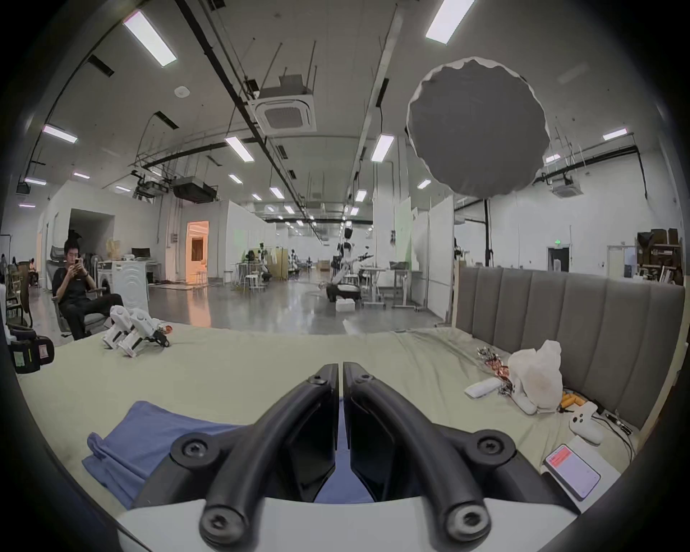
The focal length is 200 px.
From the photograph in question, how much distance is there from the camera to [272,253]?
6836 mm

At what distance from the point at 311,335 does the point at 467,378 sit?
0.71m

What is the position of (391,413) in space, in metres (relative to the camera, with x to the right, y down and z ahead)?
(0.016, 0.048, 0.061)

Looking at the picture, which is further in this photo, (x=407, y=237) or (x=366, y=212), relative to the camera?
(x=366, y=212)

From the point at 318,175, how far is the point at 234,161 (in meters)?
3.25

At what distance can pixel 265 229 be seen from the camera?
7.23m

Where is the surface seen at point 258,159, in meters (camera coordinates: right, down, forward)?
(-2.864, -3.851, 5.640)

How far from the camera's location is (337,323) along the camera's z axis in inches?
109.52

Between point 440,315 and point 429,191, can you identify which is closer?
point 440,315

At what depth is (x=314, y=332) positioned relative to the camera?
2.41 m

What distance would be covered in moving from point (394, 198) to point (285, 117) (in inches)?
159.80

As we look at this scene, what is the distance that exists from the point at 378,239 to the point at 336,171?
3.41 metres

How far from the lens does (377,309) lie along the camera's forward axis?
3623 mm

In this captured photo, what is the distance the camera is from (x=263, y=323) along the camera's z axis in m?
2.66

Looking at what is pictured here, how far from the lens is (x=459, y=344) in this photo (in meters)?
0.79

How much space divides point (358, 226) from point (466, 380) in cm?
709.6

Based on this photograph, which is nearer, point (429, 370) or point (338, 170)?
point (429, 370)

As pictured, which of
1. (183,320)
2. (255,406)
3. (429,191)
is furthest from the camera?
(429,191)

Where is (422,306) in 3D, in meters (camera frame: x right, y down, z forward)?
(1.380, 0.540, 3.478)

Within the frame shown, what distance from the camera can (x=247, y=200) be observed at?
700.9 centimetres

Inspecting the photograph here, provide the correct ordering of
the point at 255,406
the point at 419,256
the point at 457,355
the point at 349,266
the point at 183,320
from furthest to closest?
the point at 349,266 → the point at 419,256 → the point at 183,320 → the point at 457,355 → the point at 255,406

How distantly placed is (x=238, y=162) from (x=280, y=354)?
738.6 cm

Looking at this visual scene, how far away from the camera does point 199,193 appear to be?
5.31 m
